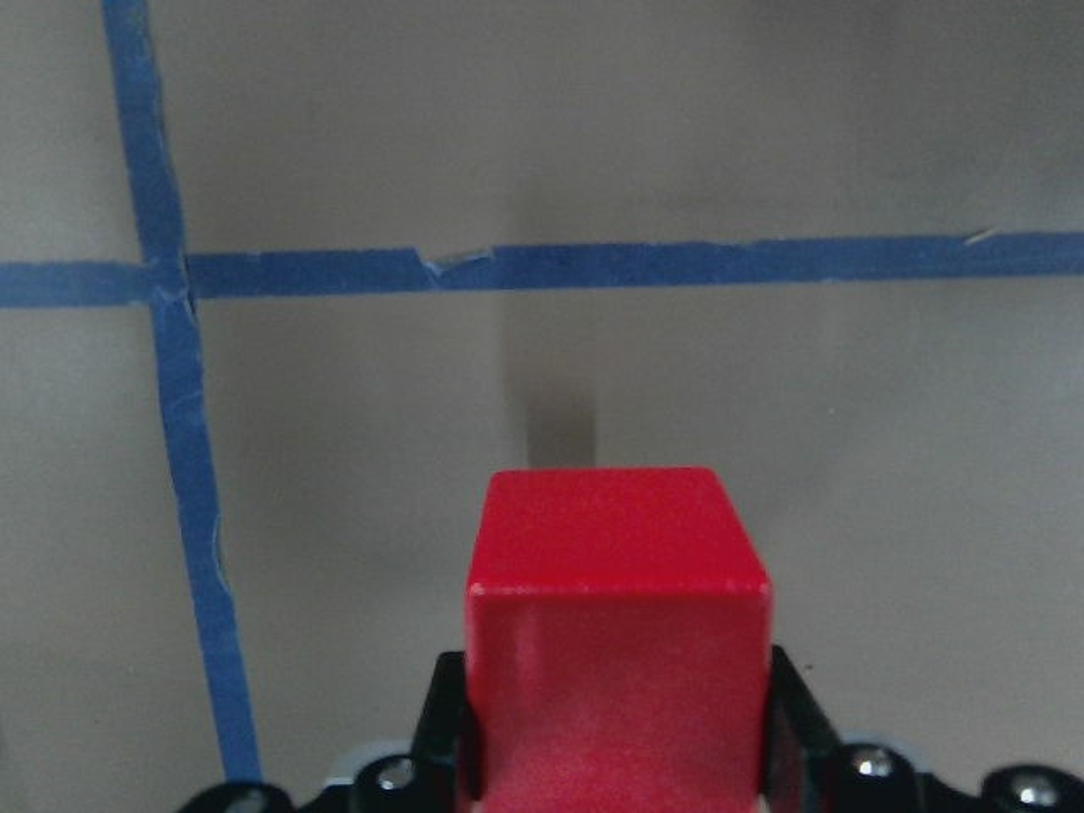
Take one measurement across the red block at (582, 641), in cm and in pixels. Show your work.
Physical size ≈ 4.9 cm
Endpoints: (468, 641), (768, 641)
Apparent size = 768 - 468 = 300 px
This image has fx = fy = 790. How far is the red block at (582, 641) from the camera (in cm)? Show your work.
Distance = focal length · physical size / apparent size = 790 · 4.9 / 300 = 12.9 cm
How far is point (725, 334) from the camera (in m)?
0.182
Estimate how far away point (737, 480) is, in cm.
19.4
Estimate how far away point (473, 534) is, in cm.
19.5
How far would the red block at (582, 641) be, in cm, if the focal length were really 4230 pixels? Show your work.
Distance = focal length · physical size / apparent size = 4230 · 4.9 / 300 = 69.1 cm
